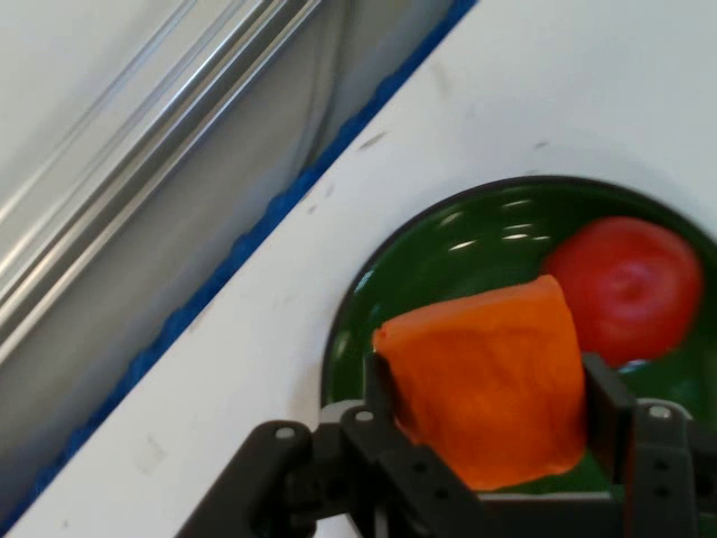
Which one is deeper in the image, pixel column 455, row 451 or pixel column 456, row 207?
Pixel column 456, row 207.
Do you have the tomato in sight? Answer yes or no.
Yes.
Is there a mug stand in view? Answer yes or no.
No.
